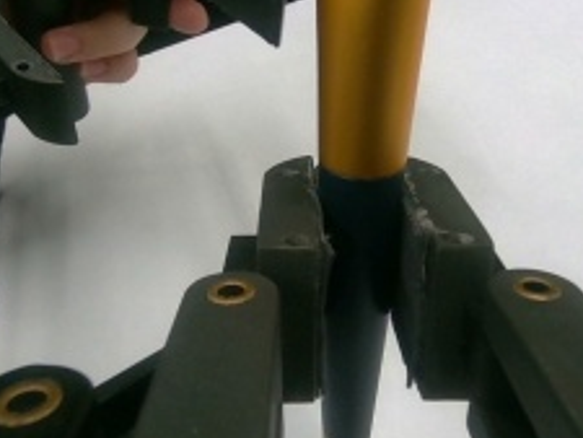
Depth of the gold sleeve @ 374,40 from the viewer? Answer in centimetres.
7.7 centimetres

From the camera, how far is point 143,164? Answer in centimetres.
35.0 centimetres

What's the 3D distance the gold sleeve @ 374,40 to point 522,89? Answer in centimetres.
27.3 centimetres

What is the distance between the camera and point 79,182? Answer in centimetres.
35.3 centimetres

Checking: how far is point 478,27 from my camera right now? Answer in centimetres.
37.7 centimetres

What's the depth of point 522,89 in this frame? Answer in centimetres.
31.7 centimetres

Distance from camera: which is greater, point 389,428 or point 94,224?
point 94,224

